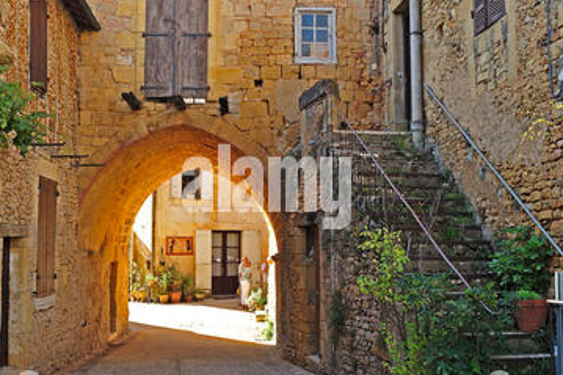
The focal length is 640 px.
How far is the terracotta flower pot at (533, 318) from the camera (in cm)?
532.2
